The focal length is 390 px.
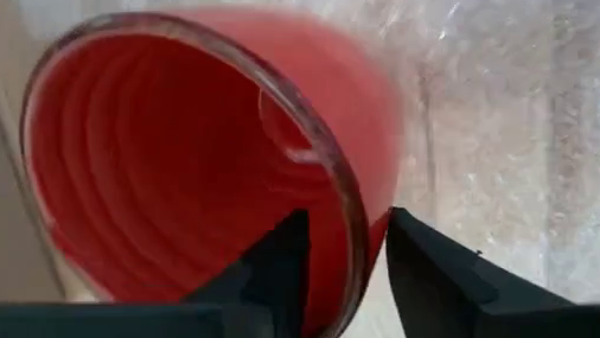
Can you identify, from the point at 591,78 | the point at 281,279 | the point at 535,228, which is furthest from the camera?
the point at 535,228

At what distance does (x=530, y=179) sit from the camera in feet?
0.496

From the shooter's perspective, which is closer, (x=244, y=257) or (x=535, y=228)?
(x=244, y=257)

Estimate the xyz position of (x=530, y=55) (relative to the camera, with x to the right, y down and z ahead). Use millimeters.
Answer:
(86, -42, 138)

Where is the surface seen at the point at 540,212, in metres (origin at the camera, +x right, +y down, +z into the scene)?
(0.099, 0.018, 0.154)

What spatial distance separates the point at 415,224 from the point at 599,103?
9.9 cm

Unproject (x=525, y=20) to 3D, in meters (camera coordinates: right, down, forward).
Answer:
(0.082, -0.054, 0.135)

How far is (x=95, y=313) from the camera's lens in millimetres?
36

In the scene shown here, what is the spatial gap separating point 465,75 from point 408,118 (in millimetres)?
28

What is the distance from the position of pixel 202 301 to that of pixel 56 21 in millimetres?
221

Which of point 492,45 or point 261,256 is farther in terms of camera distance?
point 492,45

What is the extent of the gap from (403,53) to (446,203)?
67 mm

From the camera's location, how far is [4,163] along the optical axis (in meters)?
0.256

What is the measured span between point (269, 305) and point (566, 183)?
0.142m

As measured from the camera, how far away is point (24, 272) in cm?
26.7

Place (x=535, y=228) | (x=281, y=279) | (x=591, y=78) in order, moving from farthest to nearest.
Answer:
(x=535, y=228) > (x=591, y=78) > (x=281, y=279)

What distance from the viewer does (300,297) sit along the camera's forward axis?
8.3 cm

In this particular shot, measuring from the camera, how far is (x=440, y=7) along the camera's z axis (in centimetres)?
14.4

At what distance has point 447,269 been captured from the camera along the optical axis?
6.9 cm

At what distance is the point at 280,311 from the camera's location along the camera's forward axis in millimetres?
61

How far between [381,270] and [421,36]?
11.2 centimetres

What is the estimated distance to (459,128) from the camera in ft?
0.510

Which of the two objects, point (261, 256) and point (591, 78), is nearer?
point (261, 256)
